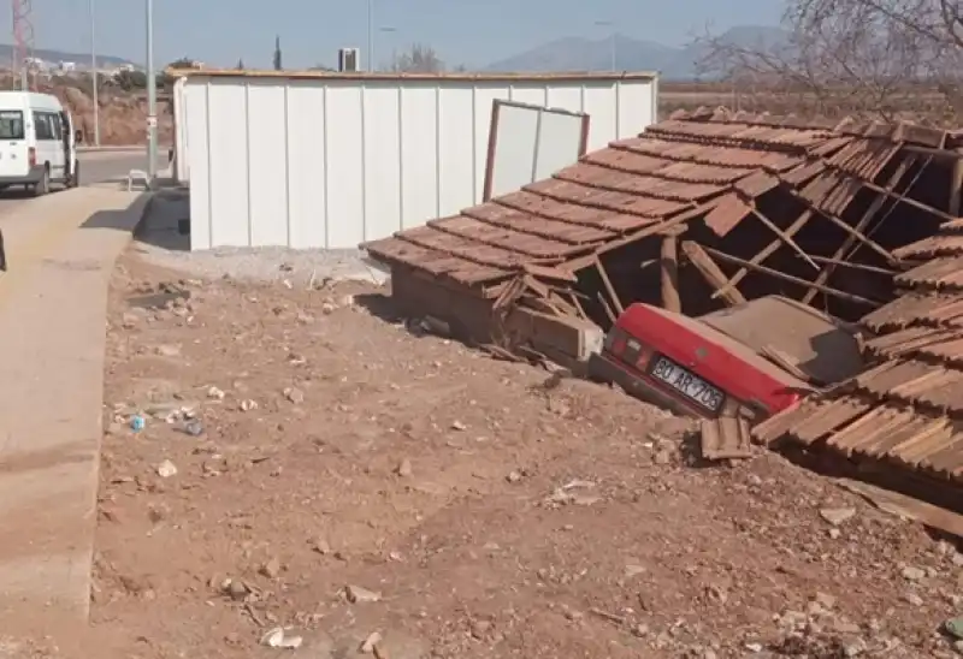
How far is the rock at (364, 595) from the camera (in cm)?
569.1
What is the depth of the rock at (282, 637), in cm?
531.2
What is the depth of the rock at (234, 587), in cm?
586.7
